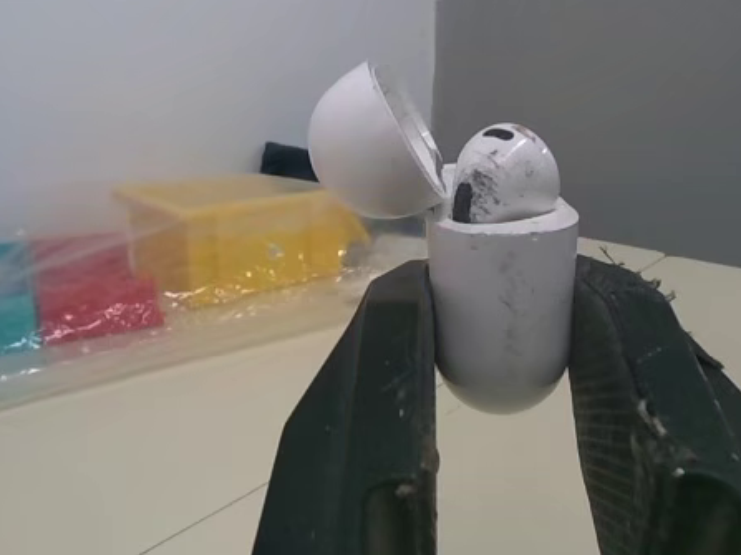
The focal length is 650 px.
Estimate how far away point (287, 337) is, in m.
0.416
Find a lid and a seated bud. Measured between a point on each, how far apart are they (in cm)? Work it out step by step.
Lid: pixel (370, 139), depth ≈ 8.0 cm
Seated bud: pixel (498, 176), depth ≈ 8.2 cm
Difference in the image plane ≈ 1.6 cm
Depth difference = 8.2 - 8.0 = 0.2 cm
Total distance = sqrt(difference in the image plane^2 + depth difference^2) = sqrt(1.6^2 + 0.2^2) = 1.6 cm
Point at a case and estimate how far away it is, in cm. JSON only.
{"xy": [501, 300], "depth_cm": 8.1}
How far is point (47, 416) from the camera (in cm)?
30.4
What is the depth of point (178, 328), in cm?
40.8
